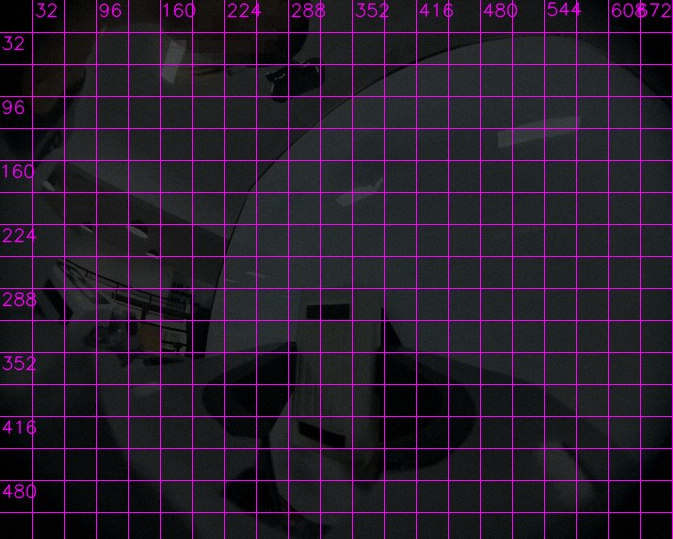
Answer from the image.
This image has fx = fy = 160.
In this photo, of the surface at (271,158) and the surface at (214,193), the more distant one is the surface at (271,158).
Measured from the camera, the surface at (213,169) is 2.08 m away.
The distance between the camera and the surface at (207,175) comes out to 2.02 m.
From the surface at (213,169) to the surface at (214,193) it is 0.43 m.
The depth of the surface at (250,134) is 2.04 m.
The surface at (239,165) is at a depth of 2.38 m.
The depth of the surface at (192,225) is 1.92 m.
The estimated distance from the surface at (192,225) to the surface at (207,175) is 0.88 m.
